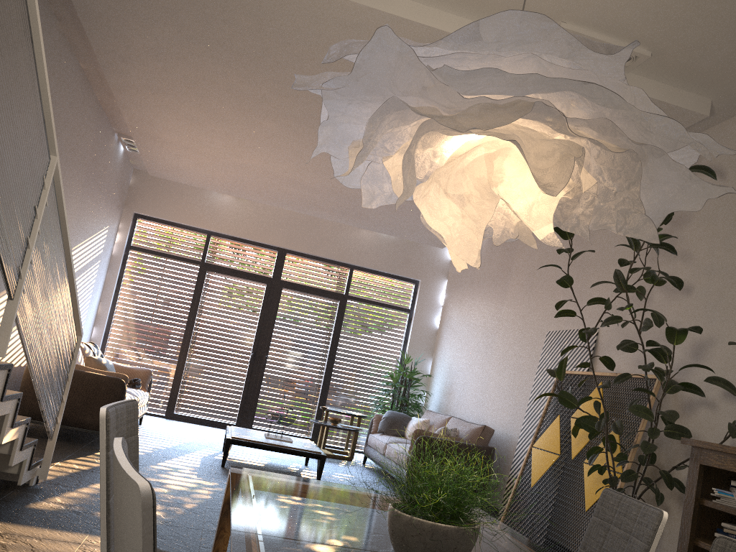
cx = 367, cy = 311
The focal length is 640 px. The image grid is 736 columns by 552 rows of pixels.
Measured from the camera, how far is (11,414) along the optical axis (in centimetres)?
349

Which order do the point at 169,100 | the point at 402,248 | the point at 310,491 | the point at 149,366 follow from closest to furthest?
the point at 310,491 → the point at 169,100 → the point at 149,366 → the point at 402,248

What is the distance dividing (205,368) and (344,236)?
298 cm

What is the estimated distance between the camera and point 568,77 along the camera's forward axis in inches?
56.1

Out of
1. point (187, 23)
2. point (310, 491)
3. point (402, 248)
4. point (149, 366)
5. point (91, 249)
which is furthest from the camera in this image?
point (402, 248)

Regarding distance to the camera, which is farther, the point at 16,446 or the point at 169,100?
the point at 169,100

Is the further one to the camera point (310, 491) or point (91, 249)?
point (91, 249)

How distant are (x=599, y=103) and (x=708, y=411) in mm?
3645

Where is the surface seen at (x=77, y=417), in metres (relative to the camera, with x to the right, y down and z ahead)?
(-2.75, 1.01, 6.01)

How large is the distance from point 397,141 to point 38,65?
5.87ft

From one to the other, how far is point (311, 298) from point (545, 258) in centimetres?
418

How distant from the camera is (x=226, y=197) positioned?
9.78 m

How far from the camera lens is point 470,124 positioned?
4.14 ft

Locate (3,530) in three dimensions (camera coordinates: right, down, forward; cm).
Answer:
(-188, 114, 329)

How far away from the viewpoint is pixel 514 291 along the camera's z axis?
306 inches

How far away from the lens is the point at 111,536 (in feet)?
5.41

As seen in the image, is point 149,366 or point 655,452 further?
point 149,366

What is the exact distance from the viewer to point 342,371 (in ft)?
33.3

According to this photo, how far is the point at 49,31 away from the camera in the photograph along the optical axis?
5175 millimetres

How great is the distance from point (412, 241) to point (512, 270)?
2.69 metres

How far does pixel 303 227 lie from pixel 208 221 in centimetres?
145

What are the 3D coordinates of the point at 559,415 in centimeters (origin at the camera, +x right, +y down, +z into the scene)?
(175, 95, 582)

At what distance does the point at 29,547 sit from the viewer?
313cm
